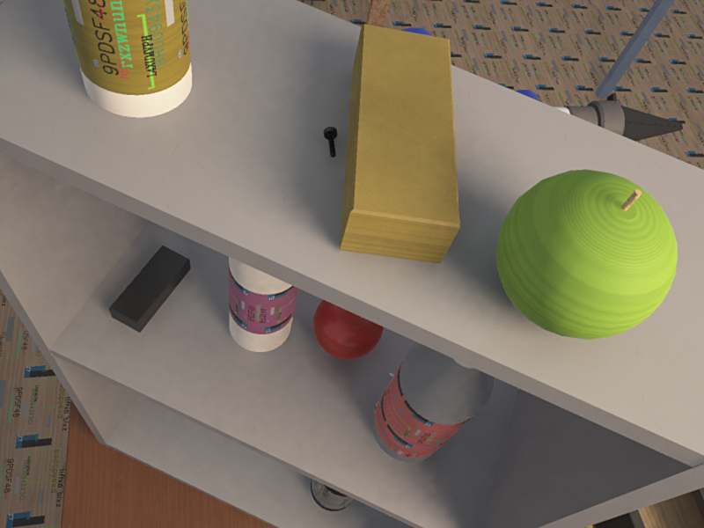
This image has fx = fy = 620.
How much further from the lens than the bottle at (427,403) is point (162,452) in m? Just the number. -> 0.376
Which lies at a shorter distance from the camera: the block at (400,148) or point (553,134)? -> block at (400,148)
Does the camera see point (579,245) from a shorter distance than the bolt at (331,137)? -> Yep.
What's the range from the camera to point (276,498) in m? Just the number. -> 0.816
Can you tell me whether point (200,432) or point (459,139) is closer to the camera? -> point (459,139)
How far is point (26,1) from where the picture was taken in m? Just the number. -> 0.342
